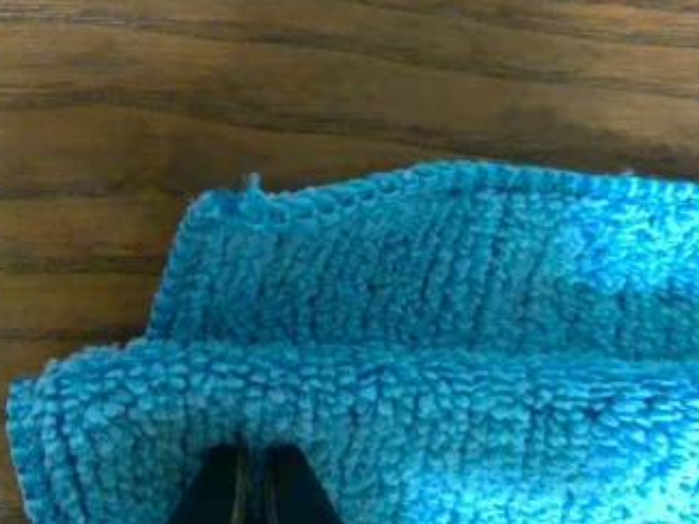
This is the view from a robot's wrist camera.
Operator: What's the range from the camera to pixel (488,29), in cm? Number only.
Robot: 10.0
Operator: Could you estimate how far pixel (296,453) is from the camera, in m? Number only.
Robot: 0.089
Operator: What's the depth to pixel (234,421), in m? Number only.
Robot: 0.090
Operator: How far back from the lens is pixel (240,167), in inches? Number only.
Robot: 3.7
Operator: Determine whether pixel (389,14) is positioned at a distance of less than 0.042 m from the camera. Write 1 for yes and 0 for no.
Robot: 0
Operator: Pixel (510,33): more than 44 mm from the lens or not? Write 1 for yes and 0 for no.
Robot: 1
